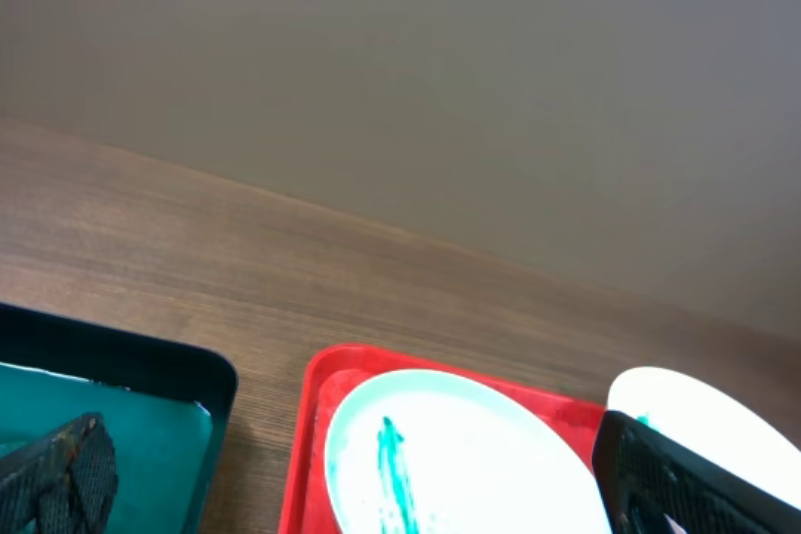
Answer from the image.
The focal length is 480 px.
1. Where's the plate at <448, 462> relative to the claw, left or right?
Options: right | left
right
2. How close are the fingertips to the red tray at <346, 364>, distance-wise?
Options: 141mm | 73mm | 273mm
273mm
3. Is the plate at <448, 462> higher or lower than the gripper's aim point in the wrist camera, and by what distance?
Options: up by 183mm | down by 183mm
down by 183mm
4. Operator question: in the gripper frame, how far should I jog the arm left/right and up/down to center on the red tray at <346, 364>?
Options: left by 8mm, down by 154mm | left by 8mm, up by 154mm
left by 8mm, down by 154mm
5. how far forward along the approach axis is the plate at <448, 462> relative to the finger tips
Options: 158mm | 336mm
158mm
